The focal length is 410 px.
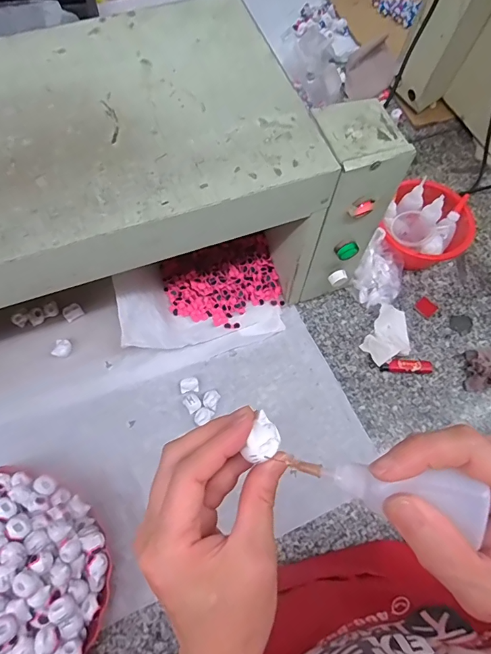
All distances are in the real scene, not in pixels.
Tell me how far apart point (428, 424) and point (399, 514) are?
451mm

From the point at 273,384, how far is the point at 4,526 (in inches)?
14.40

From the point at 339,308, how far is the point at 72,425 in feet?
1.400

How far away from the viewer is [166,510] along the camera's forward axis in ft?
0.630

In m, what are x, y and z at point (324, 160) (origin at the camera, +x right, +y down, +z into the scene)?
(0.076, -0.158, 0.391)

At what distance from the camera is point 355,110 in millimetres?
421

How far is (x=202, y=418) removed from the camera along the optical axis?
1.831 ft

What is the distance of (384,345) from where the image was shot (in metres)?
0.602

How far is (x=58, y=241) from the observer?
34.7 centimetres

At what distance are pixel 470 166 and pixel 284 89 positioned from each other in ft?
1.714

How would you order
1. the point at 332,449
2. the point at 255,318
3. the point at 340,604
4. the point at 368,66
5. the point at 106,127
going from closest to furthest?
the point at 340,604
the point at 106,127
the point at 332,449
the point at 255,318
the point at 368,66

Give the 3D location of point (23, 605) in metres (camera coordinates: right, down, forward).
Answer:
(-0.230, 0.289, 0.426)

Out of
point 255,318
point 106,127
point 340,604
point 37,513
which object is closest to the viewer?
point 340,604

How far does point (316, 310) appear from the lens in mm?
651

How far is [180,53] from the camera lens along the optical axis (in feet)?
1.450

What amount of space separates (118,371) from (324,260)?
1.087 feet

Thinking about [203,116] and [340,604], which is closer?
[340,604]

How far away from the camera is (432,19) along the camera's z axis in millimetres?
672

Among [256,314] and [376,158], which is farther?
[256,314]

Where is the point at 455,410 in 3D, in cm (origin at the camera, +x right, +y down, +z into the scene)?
(30.3, 12.1, 59.1)

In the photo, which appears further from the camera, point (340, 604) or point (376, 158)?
point (376, 158)

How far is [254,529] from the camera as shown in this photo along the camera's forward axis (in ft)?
0.668

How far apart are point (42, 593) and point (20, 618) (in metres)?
0.028
